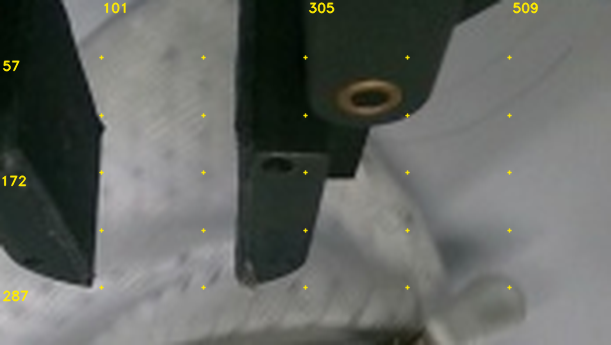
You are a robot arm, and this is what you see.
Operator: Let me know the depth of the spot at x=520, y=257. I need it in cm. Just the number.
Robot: 13.7
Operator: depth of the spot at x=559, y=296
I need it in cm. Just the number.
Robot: 14.1
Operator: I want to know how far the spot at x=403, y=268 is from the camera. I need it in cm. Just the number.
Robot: 12.8
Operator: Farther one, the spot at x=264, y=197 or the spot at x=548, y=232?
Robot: spot at x=548, y=232
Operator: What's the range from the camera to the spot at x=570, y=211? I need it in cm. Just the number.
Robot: 13.4
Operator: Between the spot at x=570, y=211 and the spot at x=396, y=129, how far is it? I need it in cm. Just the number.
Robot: 3.5
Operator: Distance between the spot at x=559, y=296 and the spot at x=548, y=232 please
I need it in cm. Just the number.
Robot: 1.3
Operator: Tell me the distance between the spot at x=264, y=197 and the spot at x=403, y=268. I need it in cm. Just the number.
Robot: 5.1
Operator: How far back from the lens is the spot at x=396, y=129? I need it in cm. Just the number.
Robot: 12.3
